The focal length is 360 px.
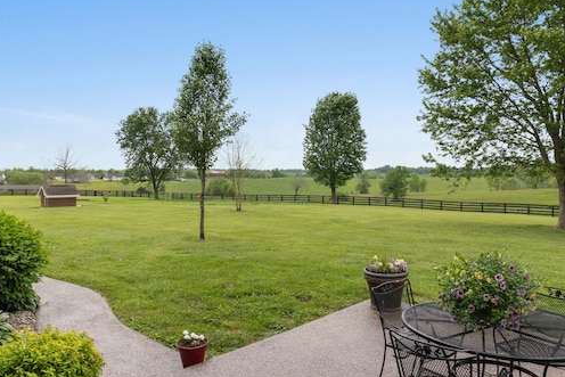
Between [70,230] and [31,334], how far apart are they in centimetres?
1425

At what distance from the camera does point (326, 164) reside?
38.7m

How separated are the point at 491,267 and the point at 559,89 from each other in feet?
59.0

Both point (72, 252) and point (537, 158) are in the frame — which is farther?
point (537, 158)

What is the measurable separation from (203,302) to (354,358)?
10.7 ft

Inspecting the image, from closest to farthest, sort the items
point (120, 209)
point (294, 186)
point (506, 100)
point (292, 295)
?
point (292, 295) → point (506, 100) → point (120, 209) → point (294, 186)

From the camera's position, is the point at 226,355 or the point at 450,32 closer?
the point at 226,355

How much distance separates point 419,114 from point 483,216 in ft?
33.4

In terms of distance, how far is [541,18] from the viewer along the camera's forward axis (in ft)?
57.4

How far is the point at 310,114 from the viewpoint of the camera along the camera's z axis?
40.9 metres

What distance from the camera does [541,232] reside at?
1715cm

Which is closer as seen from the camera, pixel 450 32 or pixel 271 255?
pixel 271 255

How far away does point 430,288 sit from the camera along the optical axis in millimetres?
7803

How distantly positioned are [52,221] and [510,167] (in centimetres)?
2505

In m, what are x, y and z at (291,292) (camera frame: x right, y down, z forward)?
(0.17, 2.12, 7.46)

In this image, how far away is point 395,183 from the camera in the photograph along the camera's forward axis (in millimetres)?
51106

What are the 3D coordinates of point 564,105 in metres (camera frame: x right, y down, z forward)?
(12.90, -3.83, 16.66)

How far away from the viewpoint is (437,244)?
45.3ft

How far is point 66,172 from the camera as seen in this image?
54109 millimetres

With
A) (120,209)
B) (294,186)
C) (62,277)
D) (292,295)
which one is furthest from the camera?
(294,186)

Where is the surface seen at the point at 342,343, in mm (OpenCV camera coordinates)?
(822, 2137, 5080)

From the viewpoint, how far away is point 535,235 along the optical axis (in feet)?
53.9

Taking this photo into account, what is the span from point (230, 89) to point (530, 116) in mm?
14342
